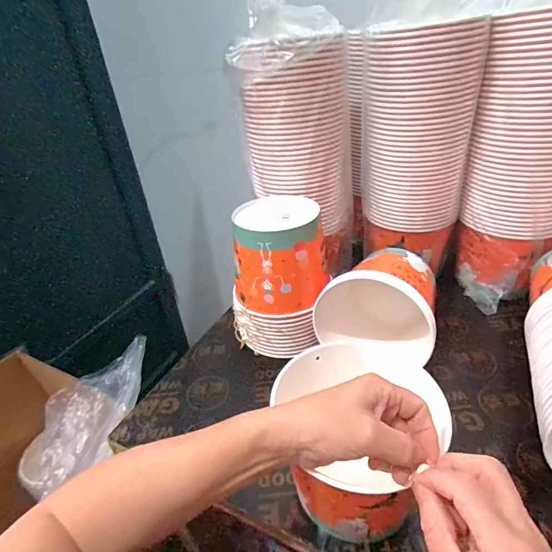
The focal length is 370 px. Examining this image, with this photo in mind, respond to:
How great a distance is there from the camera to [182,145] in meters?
1.417

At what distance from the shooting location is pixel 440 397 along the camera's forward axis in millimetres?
351

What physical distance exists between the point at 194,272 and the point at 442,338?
3.954 ft

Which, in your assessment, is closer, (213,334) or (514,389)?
(514,389)

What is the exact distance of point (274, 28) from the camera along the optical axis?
492mm

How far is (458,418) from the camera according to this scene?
1.584 ft

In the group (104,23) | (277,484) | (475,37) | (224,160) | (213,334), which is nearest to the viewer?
(277,484)

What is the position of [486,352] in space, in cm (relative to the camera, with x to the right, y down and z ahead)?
(32.7, 11.9, 57.1)

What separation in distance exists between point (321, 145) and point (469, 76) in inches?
8.78

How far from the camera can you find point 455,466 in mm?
271

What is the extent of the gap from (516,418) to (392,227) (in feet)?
1.123

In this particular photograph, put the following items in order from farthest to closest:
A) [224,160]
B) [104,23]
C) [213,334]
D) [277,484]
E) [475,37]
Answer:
[224,160] > [104,23] > [213,334] > [475,37] > [277,484]

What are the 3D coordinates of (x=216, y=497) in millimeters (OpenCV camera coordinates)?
(-48, 179, 298)

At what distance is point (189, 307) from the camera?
1.665 metres

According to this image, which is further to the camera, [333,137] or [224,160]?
[224,160]

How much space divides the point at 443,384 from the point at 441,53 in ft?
1.521

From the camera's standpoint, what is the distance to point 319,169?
605 mm

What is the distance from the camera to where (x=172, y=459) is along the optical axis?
0.297 m

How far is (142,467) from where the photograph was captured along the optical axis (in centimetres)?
30.3

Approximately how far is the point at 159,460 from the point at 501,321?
0.575 m

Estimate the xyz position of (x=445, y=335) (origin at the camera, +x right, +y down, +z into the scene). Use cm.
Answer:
(27.9, 9.8, 60.8)

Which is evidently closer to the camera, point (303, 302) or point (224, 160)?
point (303, 302)

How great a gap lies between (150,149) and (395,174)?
104.1cm
